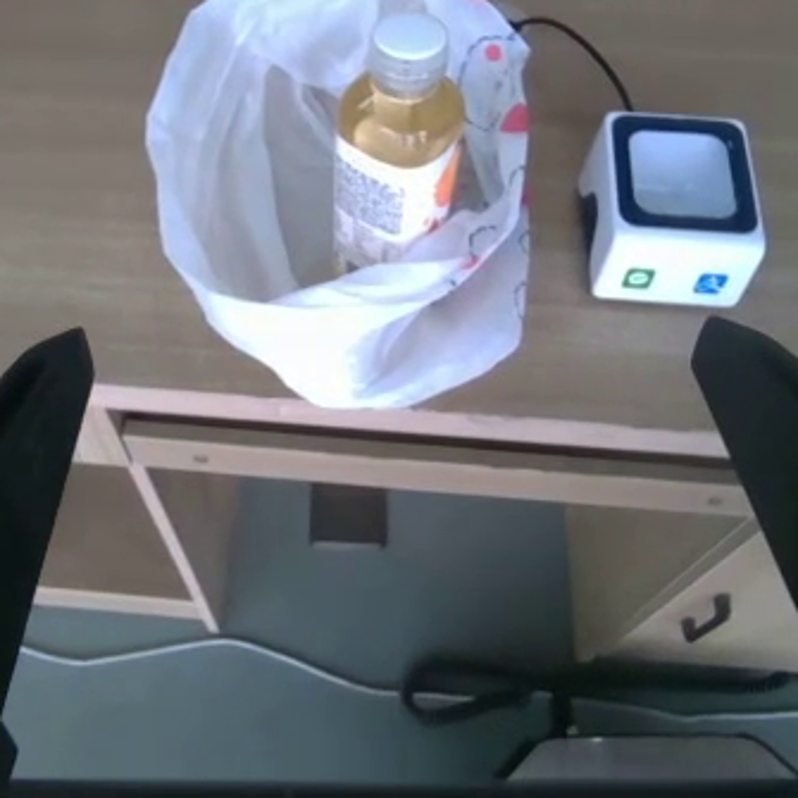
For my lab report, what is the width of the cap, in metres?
Approx. 0.036 m
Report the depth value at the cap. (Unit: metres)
Approx. 0.376 m
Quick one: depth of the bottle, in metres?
Approx. 0.394 m
